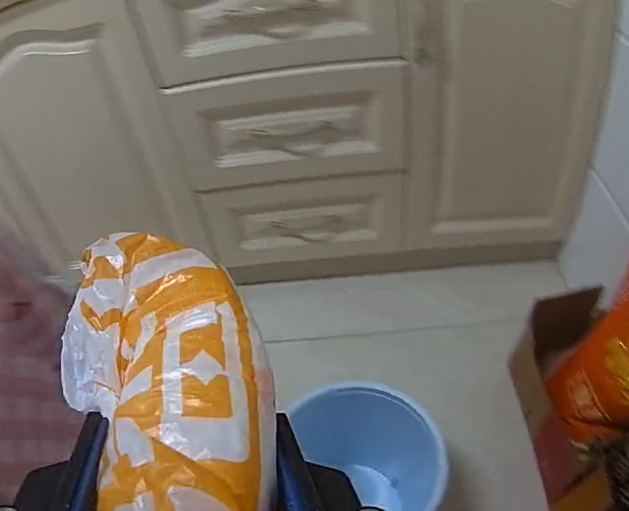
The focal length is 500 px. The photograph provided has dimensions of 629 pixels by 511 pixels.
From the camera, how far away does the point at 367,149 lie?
2.918 ft

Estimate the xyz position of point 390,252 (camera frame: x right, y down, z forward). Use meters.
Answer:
(0.167, -0.009, 1.090)

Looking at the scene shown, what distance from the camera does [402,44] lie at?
747 millimetres

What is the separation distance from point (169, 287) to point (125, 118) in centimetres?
77.9

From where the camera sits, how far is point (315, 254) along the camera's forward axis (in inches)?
42.60

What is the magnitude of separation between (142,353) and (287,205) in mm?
880

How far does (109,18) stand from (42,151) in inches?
12.25

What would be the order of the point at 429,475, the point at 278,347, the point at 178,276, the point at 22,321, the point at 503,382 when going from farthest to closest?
1. the point at 278,347
2. the point at 503,382
3. the point at 429,475
4. the point at 22,321
5. the point at 178,276

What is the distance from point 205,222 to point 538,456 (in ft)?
2.619

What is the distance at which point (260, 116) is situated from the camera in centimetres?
82.7

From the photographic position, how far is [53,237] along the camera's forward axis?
98.9 centimetres

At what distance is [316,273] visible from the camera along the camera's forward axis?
1.131 metres

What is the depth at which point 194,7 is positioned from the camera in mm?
675

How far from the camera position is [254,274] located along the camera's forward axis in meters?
1.124

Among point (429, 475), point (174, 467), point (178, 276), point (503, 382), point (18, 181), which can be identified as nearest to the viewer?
point (174, 467)

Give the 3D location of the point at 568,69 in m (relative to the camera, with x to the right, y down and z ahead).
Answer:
(0.475, -0.334, 0.773)

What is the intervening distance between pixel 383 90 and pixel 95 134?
50.7cm

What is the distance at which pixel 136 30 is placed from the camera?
0.688m

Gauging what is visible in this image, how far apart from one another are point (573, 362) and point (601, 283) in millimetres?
259

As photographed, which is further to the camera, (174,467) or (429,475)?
(429,475)

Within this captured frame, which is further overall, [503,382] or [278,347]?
[278,347]

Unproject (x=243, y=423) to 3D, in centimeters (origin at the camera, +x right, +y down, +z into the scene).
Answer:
(-1.3, 3.2, 9.2)

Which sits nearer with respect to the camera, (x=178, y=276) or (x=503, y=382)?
(x=178, y=276)
